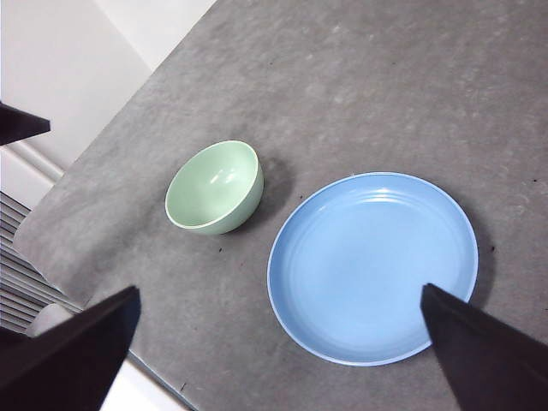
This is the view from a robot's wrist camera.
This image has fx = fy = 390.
### Should a person facing the camera turn right to look at the plate located at <372, 265>?
1) yes
2) no
2)

### If an object sitting exactly at the photo's centre swapped places with the plate located at <372, 265>, which way would that object move, left or right?
1) left
2) right
2)

